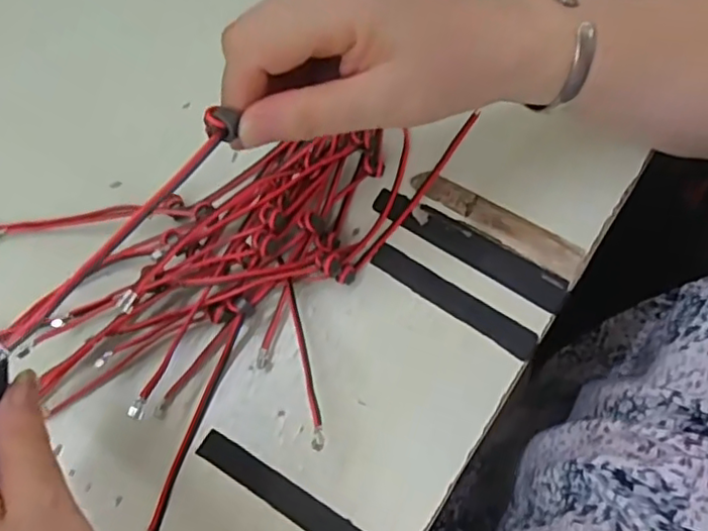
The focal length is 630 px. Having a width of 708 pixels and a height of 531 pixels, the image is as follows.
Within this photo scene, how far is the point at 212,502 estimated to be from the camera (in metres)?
0.315

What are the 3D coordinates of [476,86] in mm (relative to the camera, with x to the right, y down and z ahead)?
(52, -76, 269)

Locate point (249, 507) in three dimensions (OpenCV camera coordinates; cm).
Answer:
(-5.2, 12.0, 31.3)

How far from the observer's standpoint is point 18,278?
1.172 ft

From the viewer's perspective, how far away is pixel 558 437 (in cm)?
33.5

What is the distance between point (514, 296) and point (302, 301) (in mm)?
114

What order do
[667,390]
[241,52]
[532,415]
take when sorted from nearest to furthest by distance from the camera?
[241,52] < [667,390] < [532,415]

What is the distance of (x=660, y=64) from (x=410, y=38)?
0.438 feet

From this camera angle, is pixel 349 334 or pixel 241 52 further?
pixel 349 334

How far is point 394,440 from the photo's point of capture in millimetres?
320

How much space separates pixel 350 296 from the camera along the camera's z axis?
1.118ft

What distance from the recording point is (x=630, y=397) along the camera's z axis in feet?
0.965

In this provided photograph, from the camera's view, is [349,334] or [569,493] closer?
[569,493]

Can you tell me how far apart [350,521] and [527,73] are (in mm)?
226

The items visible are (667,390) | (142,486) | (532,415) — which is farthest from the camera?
(532,415)

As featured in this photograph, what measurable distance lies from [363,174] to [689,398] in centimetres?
19.5

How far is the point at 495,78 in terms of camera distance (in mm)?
271

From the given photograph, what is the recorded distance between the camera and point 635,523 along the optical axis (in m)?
0.235

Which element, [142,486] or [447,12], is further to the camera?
[142,486]

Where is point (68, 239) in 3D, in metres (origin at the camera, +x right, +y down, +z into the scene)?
(-0.163, -0.015, 0.361)

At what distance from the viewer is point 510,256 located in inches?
13.56

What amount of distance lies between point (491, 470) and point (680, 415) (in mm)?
257

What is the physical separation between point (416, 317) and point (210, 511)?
0.143m
